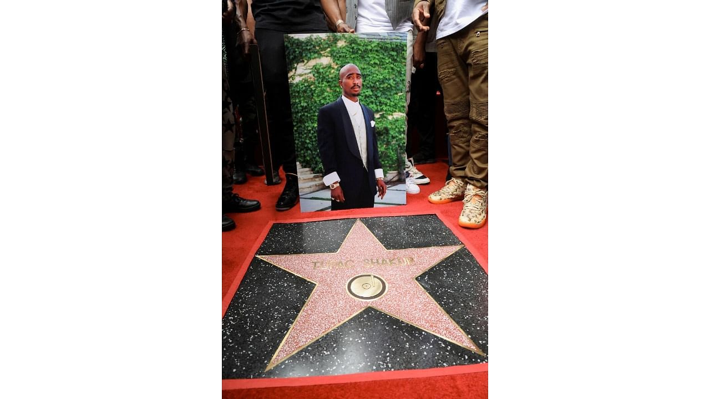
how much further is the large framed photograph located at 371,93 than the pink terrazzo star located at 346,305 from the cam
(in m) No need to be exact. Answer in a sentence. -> My estimate is 0.9m.
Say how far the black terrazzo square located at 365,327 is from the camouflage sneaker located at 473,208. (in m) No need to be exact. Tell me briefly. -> Just about 1.0m.
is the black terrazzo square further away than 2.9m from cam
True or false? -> False.
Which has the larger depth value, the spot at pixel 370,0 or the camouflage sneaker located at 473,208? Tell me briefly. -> The spot at pixel 370,0, by depth.
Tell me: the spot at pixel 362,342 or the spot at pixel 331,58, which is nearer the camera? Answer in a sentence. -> That would be the spot at pixel 362,342.
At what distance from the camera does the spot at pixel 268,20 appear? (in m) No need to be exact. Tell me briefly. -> Estimated at 2.3m.
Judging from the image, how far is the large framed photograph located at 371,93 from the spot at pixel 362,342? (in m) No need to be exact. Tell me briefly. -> Just about 1.5m.
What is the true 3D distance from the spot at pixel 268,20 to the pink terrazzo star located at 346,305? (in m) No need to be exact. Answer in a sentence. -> They're about 1.7m apart.
